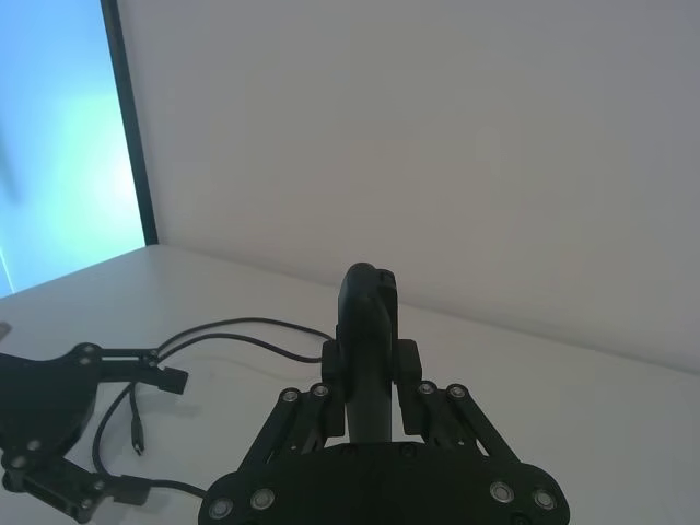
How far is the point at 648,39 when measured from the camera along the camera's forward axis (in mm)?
371

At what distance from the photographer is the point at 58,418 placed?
0.828ft

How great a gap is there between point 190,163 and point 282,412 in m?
0.66

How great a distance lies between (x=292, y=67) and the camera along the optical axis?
555mm

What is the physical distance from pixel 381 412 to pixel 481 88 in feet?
1.30

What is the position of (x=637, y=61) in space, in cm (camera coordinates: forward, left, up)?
(37.9, -25.7, 17.9)

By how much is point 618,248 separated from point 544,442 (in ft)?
0.72

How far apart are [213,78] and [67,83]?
0.40 meters

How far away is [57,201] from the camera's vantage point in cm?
98.8

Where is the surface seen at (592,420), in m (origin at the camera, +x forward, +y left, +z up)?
(0.358, -0.205, -0.132)

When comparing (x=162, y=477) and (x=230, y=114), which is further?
(x=230, y=114)

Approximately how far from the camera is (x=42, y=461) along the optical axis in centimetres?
23.6

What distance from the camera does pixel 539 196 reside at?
1.503 ft

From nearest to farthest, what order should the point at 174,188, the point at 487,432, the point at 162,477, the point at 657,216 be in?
the point at 487,432, the point at 162,477, the point at 657,216, the point at 174,188

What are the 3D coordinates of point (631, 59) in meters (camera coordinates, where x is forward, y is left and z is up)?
(0.381, -0.253, 0.182)

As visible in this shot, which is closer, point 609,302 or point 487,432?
point 487,432

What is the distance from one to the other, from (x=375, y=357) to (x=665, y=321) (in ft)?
1.38

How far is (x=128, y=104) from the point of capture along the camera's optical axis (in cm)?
73.6

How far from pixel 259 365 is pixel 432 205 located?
27.4 centimetres

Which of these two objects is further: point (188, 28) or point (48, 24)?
point (48, 24)

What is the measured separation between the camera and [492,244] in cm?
50.2

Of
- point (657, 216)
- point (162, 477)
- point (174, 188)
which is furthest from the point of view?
point (174, 188)

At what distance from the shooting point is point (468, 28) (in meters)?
0.44
